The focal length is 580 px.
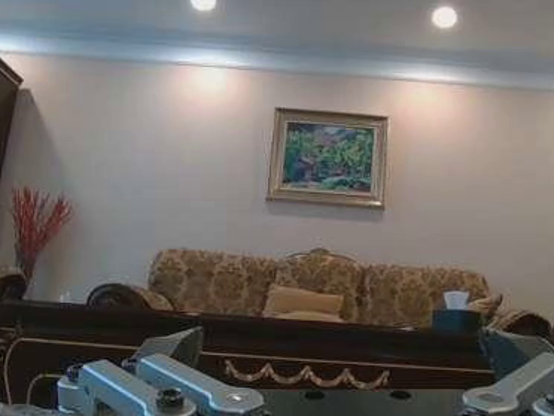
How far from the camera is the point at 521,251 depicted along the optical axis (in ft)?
12.486

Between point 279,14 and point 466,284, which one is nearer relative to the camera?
point 466,284

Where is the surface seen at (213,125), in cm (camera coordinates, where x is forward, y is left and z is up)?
(409.4, 43.3, 57.0)

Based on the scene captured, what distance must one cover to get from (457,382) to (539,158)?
9.287ft

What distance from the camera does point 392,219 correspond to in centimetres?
389.5

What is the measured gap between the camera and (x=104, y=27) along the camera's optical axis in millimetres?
4269

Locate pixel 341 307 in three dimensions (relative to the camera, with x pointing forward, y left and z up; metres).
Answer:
(3.451, -0.388, -0.593)

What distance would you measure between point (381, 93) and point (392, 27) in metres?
0.457

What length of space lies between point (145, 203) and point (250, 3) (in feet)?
4.892

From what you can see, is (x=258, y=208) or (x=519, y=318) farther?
(x=258, y=208)

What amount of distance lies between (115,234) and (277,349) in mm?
2536

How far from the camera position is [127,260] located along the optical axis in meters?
3.880

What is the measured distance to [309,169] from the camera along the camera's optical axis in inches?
157.28

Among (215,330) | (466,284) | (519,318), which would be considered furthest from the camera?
(466,284)

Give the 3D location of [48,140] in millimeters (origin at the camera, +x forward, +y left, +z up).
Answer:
(4104, 1564, 462)

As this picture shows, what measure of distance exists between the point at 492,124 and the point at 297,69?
4.727ft

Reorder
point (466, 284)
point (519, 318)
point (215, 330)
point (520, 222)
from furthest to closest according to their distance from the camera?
point (520, 222) → point (466, 284) → point (519, 318) → point (215, 330)

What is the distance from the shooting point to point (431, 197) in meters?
3.919

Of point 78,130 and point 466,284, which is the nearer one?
point 466,284

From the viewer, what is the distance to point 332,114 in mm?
4069

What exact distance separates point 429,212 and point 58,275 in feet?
8.119

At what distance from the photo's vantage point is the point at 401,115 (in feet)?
13.350

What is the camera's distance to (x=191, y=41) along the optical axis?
166.91 inches
